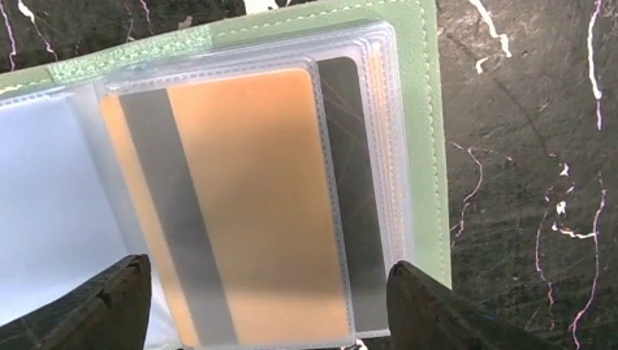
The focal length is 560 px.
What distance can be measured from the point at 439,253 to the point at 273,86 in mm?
83

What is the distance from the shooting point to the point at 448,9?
0.506 ft

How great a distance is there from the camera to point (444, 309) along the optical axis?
105 mm

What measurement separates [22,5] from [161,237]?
0.07 m

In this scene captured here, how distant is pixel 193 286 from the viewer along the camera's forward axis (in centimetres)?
16.6

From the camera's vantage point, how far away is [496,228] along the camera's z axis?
0.19 m

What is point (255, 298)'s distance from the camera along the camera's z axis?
16.6 cm

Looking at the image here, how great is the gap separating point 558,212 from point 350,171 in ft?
0.27

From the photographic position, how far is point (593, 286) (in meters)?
0.20

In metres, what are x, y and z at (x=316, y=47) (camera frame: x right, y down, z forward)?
(0.002, -0.030, 0.134)

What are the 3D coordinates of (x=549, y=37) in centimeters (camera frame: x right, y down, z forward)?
(6.6, -3.8, 16.0)

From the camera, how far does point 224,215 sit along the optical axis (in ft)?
0.50

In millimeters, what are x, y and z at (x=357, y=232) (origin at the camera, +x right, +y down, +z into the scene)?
(13, 16, 155)

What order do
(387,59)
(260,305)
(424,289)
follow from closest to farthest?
1. (424,289)
2. (387,59)
3. (260,305)

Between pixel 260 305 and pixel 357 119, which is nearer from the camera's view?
pixel 357 119

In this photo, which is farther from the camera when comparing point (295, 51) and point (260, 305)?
point (260, 305)

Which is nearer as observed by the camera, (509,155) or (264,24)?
(264,24)

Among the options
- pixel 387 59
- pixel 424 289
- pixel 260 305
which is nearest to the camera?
pixel 424 289

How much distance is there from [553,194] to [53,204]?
152 mm

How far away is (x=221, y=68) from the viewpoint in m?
0.14

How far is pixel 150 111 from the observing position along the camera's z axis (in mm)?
140

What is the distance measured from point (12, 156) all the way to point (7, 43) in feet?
0.10
